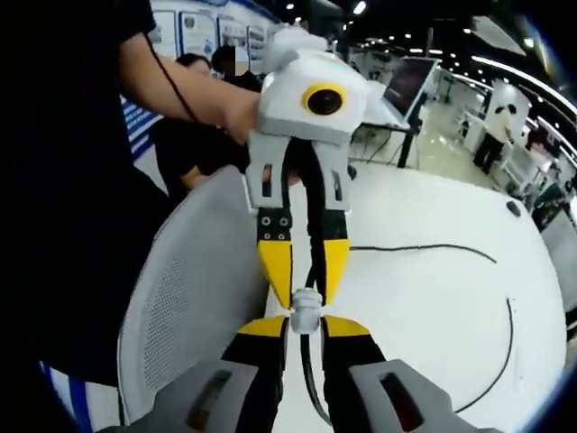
**Question:** What distance separates the surface at (309,145) from the camera?
**Answer:** Approx. 5.7 inches.

**Question:** How far is the surface at (249,289) away from the surface at (157,124)?
**Answer:** Approx. 29.2 inches.

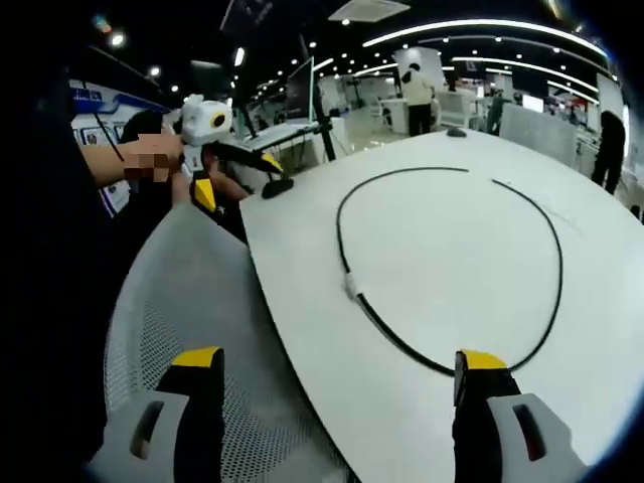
**Question:** What distance separates the gland at pixel (351,287) from the camera?
**Answer:** Approx. 10.4 inches.

**Question:** How far is the gland at pixel (351,287) away from the surface at (380,181)?
**Answer:** Approx. 12.9 inches.

